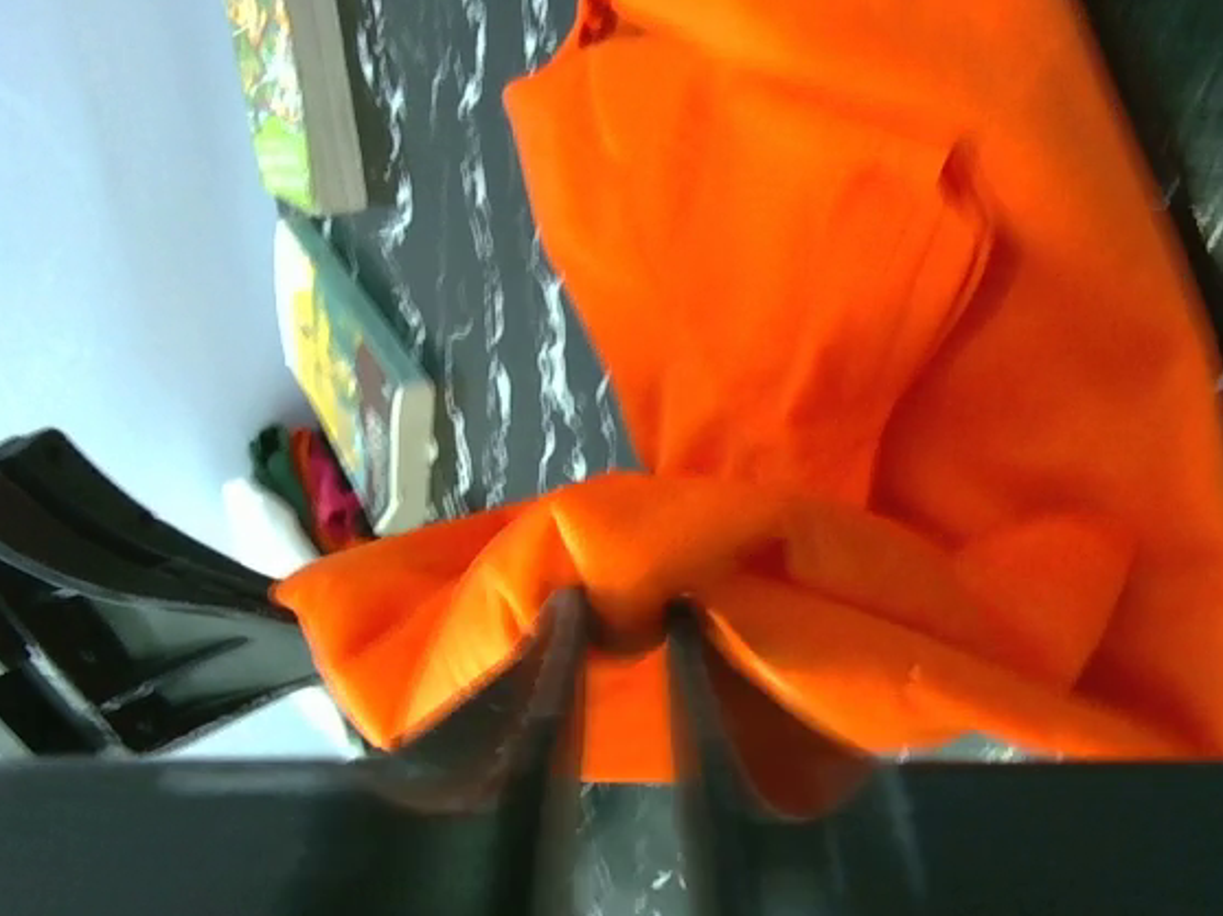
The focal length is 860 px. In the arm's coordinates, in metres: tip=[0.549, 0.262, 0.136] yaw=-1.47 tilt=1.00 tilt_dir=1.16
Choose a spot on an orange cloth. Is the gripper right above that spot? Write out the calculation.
Orange cloth: at (858, 237)
Where the gripper would land: (998, 451)
Gap right in the picture ≈ -0.042 m
Gap up in the picture ≈ 0.046 m
Picture right, in the arm's axes = (cos(yaw), sin(yaw)) = (cos(-1.47), sin(-1.47)) = (0.101, -0.995)
Picture up, in the arm's axes = (-sin(yaw), cos(yaw)) = (0.995, 0.101)
Move = gap right × picture right + gap up × picture up = -0.042 × (0.101, -0.995) + 0.046 × (0.995, 0.101) = (0.042, 0.046) m
Goal = tip + move = (0.549, 0.262) + (0.042, 0.046) = (0.591, 0.308) m
Distance to move = √(0.042² + 0.046²) = 0.062 m
Lined up (within 0.02 m)? 0.062 ≥ 0.02, so no
